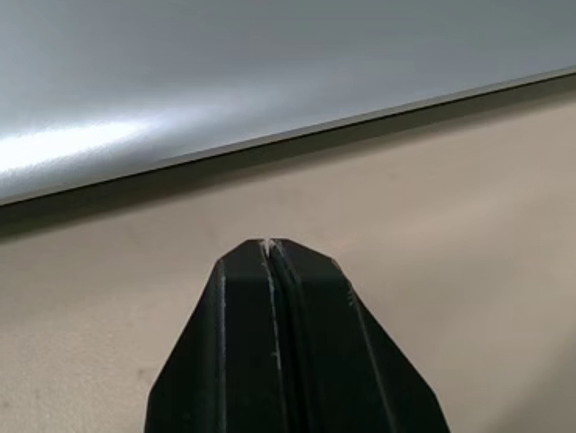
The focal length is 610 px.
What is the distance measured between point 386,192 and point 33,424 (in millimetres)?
84

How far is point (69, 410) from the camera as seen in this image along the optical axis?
101 millimetres

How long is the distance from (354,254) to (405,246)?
1.1 cm

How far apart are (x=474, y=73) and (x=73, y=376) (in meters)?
0.109

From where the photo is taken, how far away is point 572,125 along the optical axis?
0.482ft

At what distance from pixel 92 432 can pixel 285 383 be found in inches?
2.02

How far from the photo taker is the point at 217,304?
0.075 m

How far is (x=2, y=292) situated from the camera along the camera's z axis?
4.17 inches

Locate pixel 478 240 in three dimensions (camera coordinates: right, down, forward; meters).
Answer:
(0.039, 0.005, 0.130)

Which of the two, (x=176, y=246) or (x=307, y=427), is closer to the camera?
(x=307, y=427)

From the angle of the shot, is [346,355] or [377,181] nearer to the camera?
[346,355]

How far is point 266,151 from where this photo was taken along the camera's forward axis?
131 mm

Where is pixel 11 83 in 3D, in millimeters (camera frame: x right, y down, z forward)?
(-54, -26, 113)

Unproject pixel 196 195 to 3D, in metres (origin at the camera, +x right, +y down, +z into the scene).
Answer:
(-0.018, -0.004, 0.122)

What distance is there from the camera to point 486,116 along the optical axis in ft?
0.481

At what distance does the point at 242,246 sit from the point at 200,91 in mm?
38

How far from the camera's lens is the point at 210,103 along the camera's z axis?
0.123m

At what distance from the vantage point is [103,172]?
0.114 meters

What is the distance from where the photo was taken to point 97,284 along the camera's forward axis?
11.1 centimetres

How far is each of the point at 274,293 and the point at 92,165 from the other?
0.054 m

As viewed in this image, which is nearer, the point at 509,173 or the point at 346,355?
the point at 346,355
